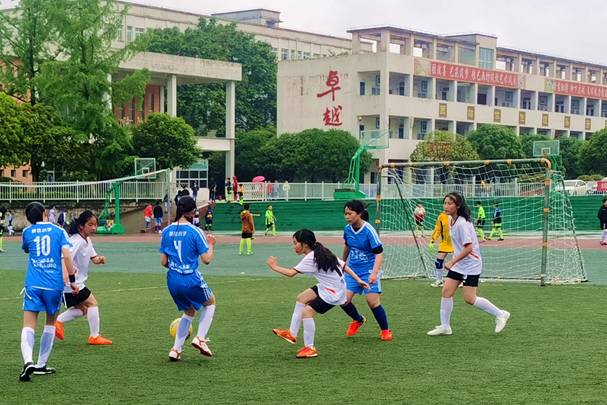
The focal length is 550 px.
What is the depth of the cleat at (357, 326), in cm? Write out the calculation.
Opposite edges: (362, 316), (347, 336)
True size ≈ 24.5 cm
Apparent size = √((362 - 347)² + (336 - 316)²) = 25 px
Distance from the camera = focal length × true size / apparent size = 550 × 24.5 / 25 = 539.0 cm
